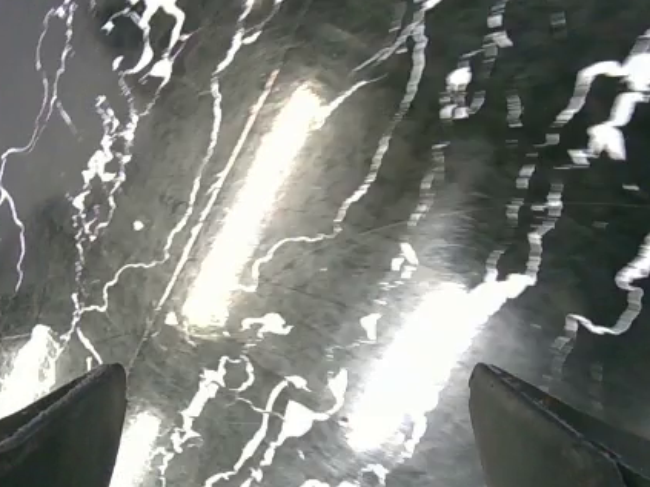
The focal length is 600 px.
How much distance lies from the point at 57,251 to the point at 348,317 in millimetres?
162

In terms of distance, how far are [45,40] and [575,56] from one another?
23.7 centimetres

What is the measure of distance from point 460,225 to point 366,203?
0.128 feet

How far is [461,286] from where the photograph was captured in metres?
0.245

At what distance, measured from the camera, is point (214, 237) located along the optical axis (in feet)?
0.920

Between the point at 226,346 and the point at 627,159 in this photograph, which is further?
the point at 226,346

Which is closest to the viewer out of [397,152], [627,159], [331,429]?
[627,159]

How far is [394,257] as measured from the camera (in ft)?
0.829

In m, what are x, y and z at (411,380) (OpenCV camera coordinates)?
(0.037, 0.059, 0.259)

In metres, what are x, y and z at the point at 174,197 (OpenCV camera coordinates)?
(-0.071, -0.021, 0.284)

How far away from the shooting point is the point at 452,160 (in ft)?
0.783

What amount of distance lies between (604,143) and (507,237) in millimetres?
46

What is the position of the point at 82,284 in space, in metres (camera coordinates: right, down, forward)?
(-0.128, 0.022, 0.312)

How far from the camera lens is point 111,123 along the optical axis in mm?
289

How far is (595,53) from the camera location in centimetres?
21.7

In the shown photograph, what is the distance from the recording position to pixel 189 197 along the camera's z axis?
0.281m

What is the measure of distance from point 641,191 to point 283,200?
0.454 feet

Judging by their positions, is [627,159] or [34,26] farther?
[34,26]

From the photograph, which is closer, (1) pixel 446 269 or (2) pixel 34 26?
(1) pixel 446 269

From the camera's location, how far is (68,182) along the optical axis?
304mm

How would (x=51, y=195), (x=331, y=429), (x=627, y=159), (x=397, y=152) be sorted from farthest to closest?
(x=51, y=195) > (x=331, y=429) > (x=397, y=152) > (x=627, y=159)

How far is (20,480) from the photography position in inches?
3.50

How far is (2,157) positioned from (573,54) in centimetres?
27.6
